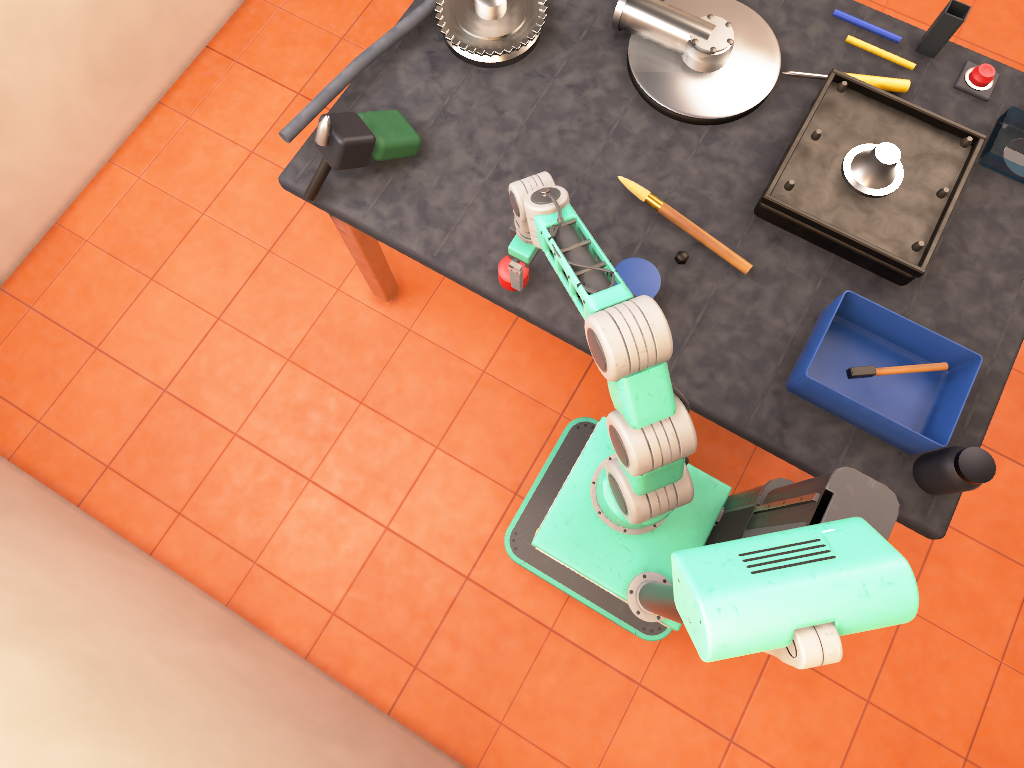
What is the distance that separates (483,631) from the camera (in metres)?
1.954

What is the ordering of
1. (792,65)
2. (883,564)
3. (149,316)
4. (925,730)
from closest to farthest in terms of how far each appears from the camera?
(883,564), (792,65), (925,730), (149,316)

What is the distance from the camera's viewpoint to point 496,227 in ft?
4.975

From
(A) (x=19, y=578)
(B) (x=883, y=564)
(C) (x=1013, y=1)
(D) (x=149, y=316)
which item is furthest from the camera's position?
(C) (x=1013, y=1)

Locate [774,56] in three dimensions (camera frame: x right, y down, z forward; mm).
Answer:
(654, -816, 1598)

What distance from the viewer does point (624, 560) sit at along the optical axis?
3.992 feet

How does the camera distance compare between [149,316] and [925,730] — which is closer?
[925,730]

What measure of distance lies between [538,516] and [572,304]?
64.7 cm

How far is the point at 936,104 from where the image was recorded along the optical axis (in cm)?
159.0

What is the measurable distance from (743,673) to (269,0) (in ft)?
9.912

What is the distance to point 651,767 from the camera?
185.0 centimetres

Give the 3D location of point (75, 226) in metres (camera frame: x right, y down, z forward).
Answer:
(-1.592, -0.575, 2.341)

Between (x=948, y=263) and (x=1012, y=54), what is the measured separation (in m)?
1.700

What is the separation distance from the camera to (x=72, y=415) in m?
2.152

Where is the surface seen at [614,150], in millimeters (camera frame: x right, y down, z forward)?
(250, -570, 1568)

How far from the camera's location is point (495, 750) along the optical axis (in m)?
1.868

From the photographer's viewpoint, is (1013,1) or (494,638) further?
(1013,1)

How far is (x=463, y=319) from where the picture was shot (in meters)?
2.225

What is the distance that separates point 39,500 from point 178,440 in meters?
0.405

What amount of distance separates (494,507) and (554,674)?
1.723 ft

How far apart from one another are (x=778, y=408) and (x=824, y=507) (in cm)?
40.0

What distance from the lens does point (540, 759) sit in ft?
6.102

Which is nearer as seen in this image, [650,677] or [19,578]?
[19,578]
